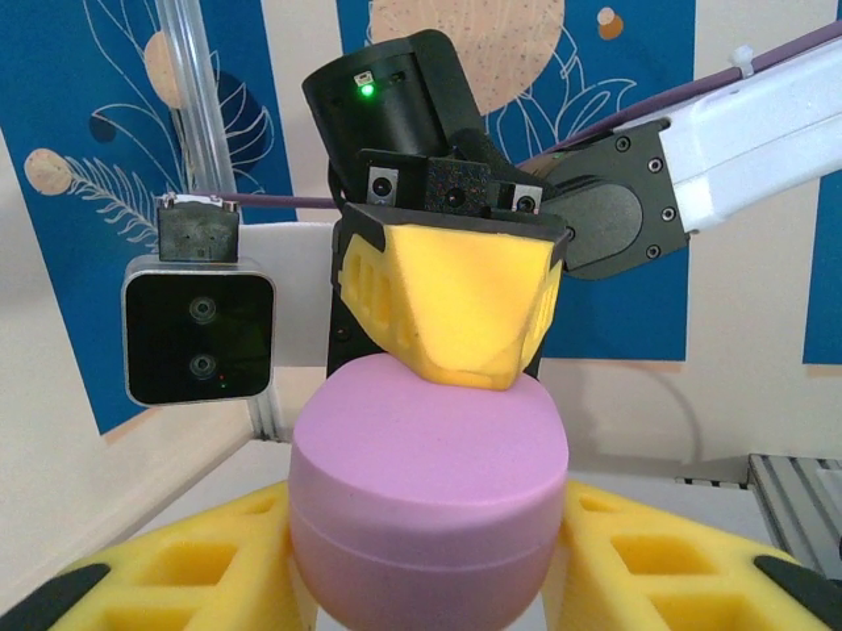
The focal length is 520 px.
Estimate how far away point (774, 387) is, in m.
0.618
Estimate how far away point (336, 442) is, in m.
0.067
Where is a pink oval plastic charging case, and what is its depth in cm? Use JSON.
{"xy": [428, 485], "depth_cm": 6.2}
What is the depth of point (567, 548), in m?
0.070
